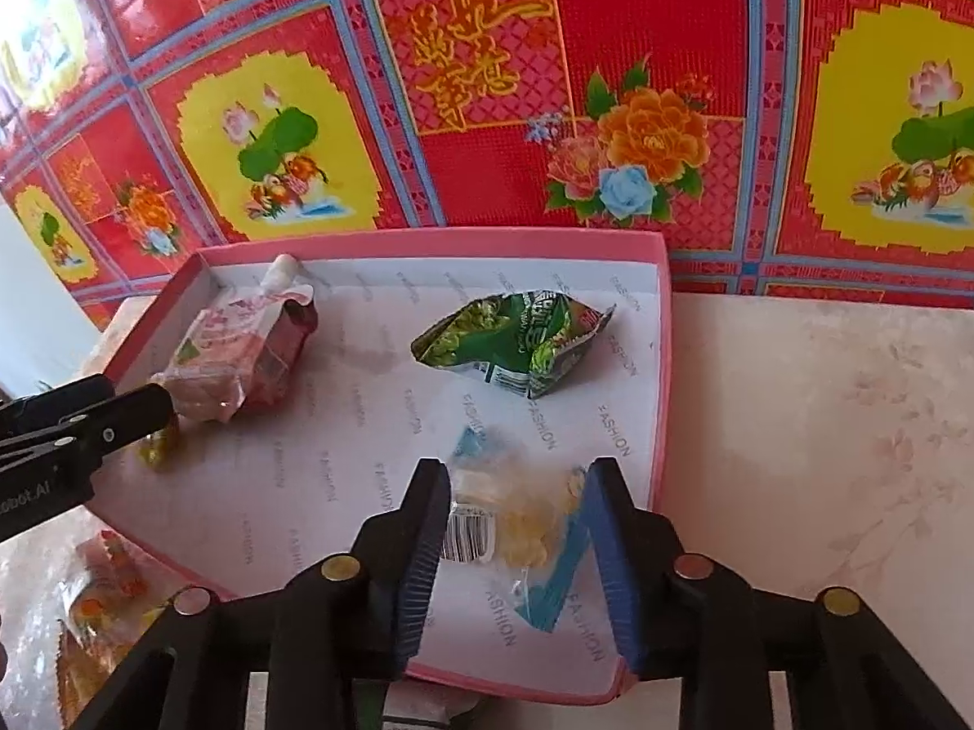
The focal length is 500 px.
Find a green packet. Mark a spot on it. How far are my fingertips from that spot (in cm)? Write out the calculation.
Where the fingertips would meet: at (526, 481), depth ≈ 12.9 cm
Green packet: at (521, 342), depth ≈ 17.3 cm
Forward = object depth − fingertip depth = 17.3 − 12.9 = 4.4 cm
Right of the fingertips ≈ -0.1 cm
Down from the fingertips ≈ -3.7 cm
Total distance = √(forward² + right² + down²) = √(4.4² + (-0.1)² + (-3.7)²) = 5.7 cm
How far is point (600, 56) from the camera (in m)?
0.151
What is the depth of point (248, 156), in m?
0.208
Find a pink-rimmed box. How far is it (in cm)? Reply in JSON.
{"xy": [276, 489], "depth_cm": 17.8}
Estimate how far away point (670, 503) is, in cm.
15.3
